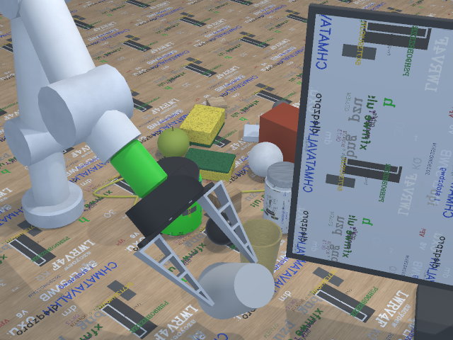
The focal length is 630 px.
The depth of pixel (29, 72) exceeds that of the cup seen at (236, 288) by 0.17m.
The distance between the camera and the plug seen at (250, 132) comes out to 1.31m.
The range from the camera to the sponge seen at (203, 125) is 1.29m.
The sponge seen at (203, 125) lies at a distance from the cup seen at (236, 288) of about 0.60m.
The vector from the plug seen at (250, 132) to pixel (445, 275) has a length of 0.56m.
